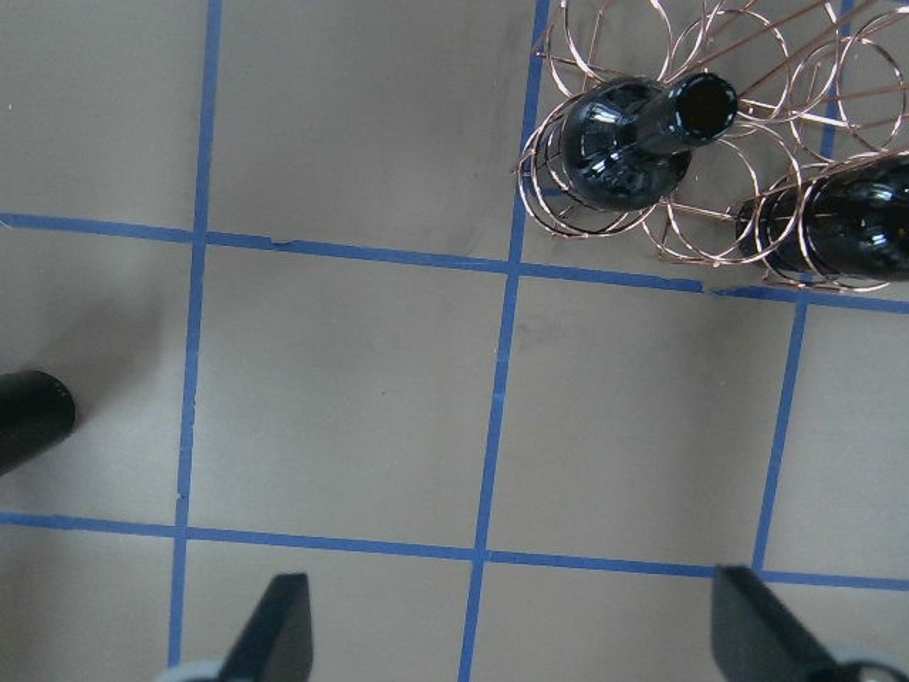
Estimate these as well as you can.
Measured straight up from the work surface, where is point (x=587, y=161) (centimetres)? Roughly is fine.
17cm
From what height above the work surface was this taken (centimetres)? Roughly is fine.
52cm
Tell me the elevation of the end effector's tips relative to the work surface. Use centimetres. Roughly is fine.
37cm
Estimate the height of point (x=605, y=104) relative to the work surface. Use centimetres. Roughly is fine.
17cm
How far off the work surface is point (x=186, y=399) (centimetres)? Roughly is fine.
0cm
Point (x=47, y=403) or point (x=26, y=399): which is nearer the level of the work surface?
point (x=47, y=403)
